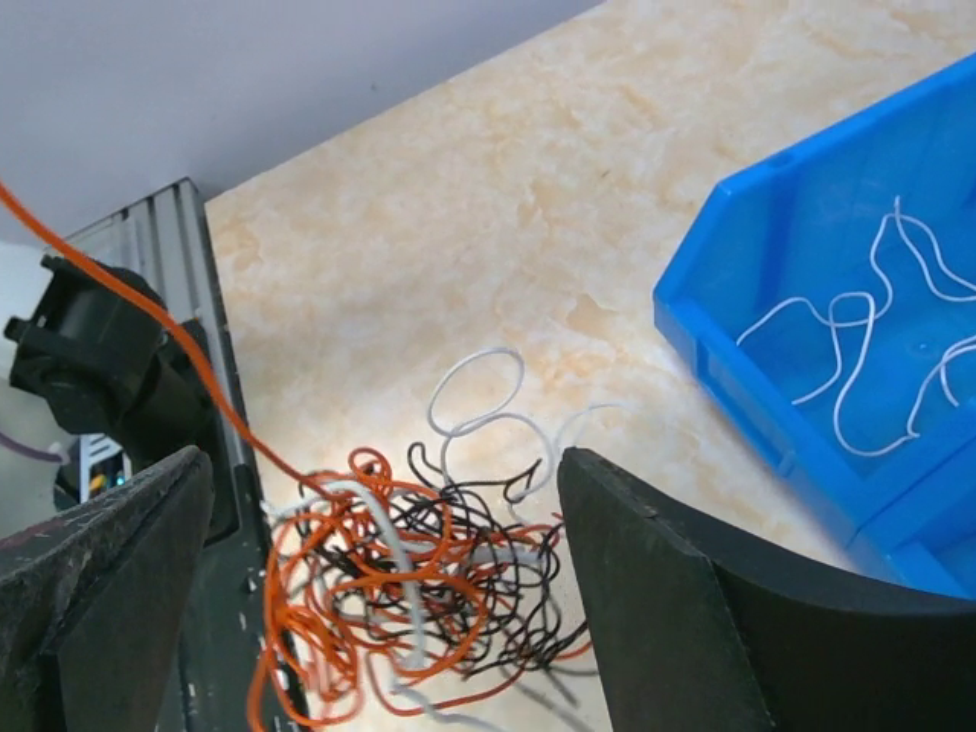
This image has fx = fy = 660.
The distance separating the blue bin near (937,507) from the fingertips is 21.9 cm.
